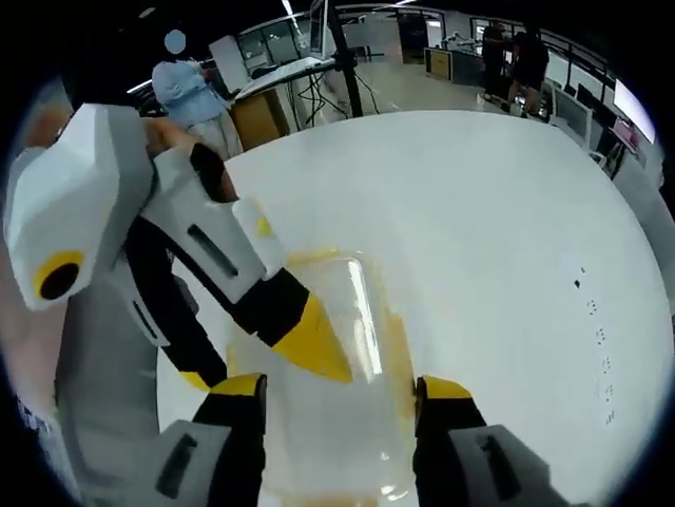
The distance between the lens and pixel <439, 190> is 27.0 centimeters.
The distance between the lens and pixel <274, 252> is 7.8 centimeters.
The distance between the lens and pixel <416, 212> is 25.7 centimeters.
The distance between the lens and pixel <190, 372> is 10.9 centimeters.
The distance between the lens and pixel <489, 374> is 15.3 centimeters.
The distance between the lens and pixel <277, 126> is 154.2 centimeters.
